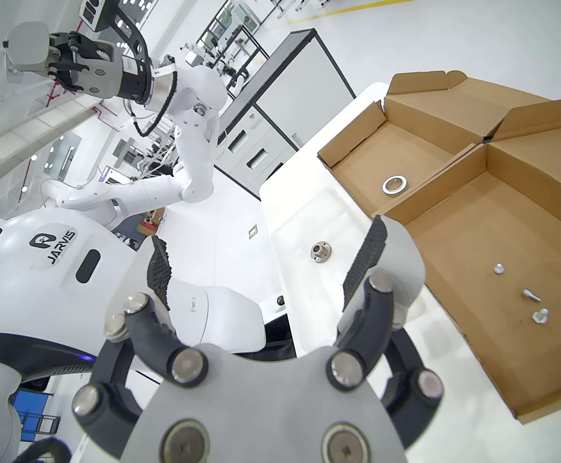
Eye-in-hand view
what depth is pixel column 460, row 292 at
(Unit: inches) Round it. That's 12 inches.
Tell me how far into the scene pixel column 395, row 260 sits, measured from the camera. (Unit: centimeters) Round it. It's 8 centimeters away.
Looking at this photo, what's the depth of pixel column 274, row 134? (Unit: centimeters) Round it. It's roughly 102 centimeters from the lens.
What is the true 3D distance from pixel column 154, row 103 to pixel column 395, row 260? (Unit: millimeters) Close to 374 millimeters.
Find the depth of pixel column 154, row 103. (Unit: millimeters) Approximately 312 millimeters.
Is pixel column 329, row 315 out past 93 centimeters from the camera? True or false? False.
